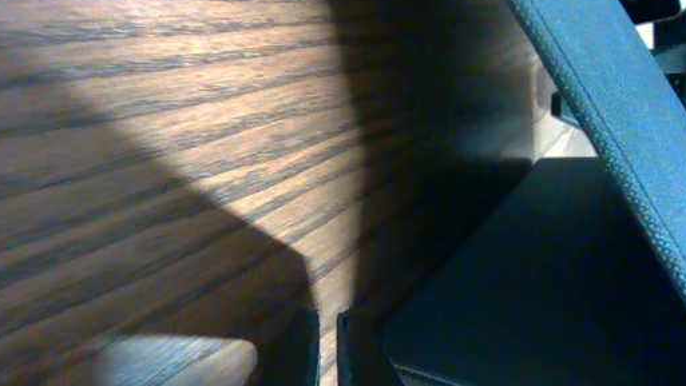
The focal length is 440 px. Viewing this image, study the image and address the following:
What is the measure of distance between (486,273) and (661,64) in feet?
0.67

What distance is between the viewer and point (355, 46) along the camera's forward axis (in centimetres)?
11.1

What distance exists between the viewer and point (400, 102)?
132 millimetres

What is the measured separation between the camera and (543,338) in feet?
0.36

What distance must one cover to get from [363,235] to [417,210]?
0.106ft

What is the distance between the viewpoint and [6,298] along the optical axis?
0.174 ft

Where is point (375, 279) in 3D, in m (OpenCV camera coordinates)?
(0.009, 0.024, 0.124)

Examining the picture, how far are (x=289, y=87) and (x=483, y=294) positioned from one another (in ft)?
0.28

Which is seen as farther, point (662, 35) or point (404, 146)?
point (662, 35)

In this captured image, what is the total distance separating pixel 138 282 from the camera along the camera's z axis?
6.7cm

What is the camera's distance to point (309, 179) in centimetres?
9.9

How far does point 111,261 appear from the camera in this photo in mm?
64

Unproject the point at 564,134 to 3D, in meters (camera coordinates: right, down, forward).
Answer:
(0.174, -0.046, 0.343)

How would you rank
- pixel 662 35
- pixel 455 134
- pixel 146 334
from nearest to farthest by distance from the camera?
pixel 146 334 < pixel 455 134 < pixel 662 35

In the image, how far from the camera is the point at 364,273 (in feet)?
0.39

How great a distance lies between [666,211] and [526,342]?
51 millimetres

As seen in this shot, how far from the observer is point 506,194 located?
219mm

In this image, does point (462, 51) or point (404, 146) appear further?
point (462, 51)

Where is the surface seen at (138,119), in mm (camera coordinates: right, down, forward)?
(-32, -11, 66)

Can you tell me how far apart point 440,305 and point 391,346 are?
0.02 meters

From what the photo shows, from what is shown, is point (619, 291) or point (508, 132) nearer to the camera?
point (619, 291)

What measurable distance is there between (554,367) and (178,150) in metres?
0.09

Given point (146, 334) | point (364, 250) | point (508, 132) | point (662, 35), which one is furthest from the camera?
point (662, 35)
